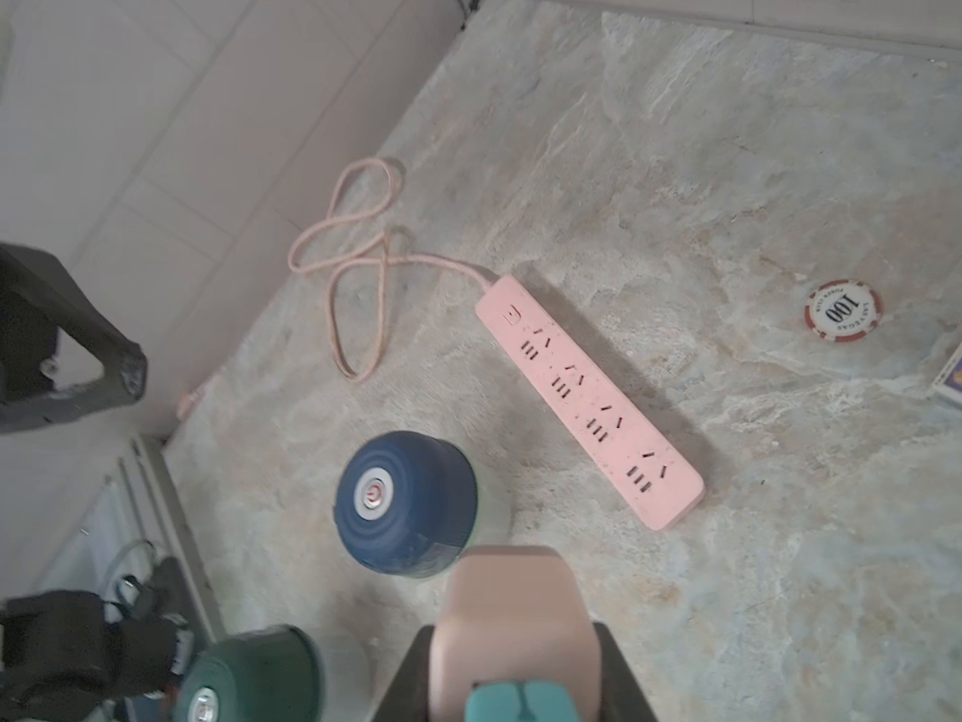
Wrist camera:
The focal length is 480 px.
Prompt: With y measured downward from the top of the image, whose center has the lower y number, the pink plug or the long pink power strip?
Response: the long pink power strip

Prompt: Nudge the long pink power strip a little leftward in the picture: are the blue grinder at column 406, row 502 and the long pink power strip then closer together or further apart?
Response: closer together

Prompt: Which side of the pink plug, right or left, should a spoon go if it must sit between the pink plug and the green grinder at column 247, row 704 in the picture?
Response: left

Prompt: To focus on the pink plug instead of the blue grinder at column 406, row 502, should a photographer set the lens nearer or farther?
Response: nearer

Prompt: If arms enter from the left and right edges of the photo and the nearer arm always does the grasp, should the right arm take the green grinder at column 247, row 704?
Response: no

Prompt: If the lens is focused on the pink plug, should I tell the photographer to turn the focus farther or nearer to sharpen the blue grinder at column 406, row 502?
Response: farther

